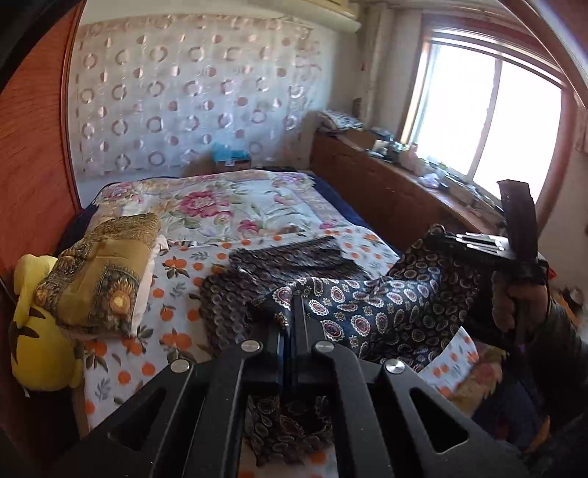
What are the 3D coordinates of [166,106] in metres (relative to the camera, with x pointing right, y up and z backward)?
(-1.000, 1.163, -1.424)

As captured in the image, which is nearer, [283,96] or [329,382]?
[329,382]

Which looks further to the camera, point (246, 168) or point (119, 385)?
point (246, 168)

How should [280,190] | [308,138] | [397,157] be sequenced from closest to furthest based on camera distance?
[280,190], [397,157], [308,138]

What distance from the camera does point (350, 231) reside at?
609mm

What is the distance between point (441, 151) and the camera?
60.11 inches

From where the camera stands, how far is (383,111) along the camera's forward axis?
1852 mm

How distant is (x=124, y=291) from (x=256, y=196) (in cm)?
105.7

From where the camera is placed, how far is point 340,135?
202.2 cm

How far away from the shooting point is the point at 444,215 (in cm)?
123.8

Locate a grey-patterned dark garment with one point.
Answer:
(279,265)

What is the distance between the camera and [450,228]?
3.989 feet

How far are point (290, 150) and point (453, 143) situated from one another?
1.615 metres

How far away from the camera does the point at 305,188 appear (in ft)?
4.826

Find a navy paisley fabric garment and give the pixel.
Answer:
(386,313)

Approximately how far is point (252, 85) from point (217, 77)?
331 millimetres

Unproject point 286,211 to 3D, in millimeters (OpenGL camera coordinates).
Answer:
(-10, 183, -1179)

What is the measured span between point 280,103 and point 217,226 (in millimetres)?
1594

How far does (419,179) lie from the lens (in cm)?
140.9
